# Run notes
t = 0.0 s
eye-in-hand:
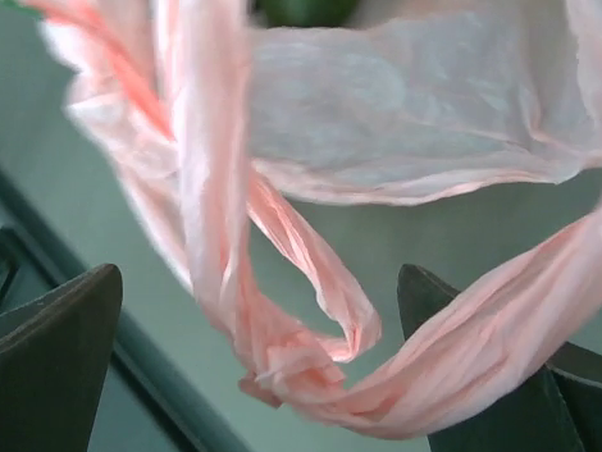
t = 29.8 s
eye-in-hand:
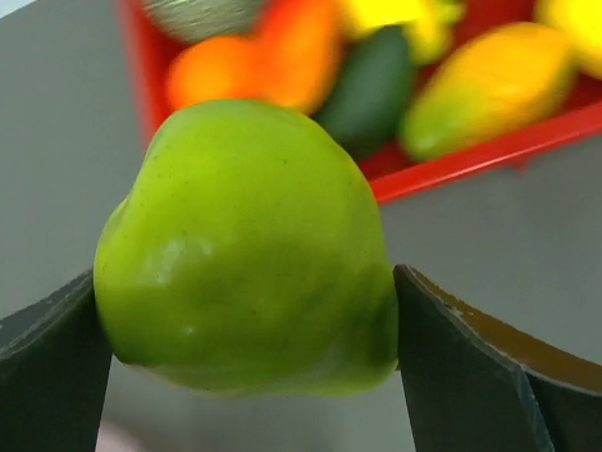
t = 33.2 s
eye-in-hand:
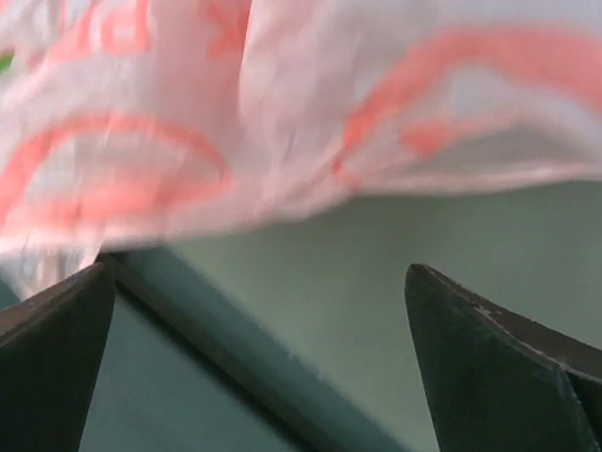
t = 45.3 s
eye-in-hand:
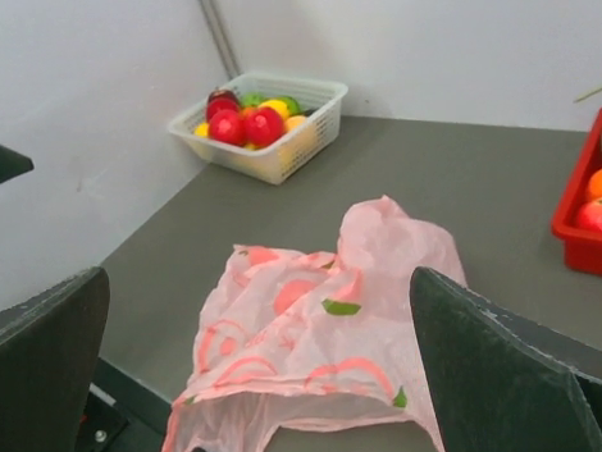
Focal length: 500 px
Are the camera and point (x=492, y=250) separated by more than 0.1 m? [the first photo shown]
Yes
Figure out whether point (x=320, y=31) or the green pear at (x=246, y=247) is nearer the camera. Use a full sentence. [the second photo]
Looking at the green pear at (x=246, y=247) and point (x=320, y=31), what sits nearer the lens is the green pear at (x=246, y=247).
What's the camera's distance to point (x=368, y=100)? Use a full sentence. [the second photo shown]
Looking through the camera, point (x=368, y=100) is about 0.308 m away.
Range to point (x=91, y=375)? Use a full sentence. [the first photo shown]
Looking through the camera, point (x=91, y=375) is about 0.122 m away.
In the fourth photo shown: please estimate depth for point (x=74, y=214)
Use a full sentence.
The camera is separated from point (x=74, y=214) by 0.968 m.
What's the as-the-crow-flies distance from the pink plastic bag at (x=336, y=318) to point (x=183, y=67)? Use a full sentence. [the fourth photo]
Taking depth into account, the pink plastic bag at (x=336, y=318) and point (x=183, y=67) are 0.802 m apart.
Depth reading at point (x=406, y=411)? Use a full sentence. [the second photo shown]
Point (x=406, y=411) has a depth from the camera of 0.329 m.
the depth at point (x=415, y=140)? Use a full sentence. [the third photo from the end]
The depth of point (x=415, y=140) is 0.311 m.
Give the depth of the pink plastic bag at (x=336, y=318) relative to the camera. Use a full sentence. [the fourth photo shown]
Looking through the camera, the pink plastic bag at (x=336, y=318) is about 0.512 m away.
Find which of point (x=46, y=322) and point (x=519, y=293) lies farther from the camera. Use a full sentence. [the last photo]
Depth comparison of point (x=46, y=322) and point (x=519, y=293): the farther is point (x=519, y=293).
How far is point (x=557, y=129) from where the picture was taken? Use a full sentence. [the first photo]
Looking through the camera, point (x=557, y=129) is about 0.245 m away.
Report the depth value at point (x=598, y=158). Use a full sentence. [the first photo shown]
The estimated depth of point (x=598, y=158) from the camera is 0.237 m.
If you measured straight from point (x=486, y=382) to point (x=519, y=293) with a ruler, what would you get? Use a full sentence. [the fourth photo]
The segment joining point (x=486, y=382) and point (x=519, y=293) has a length of 0.594 m.
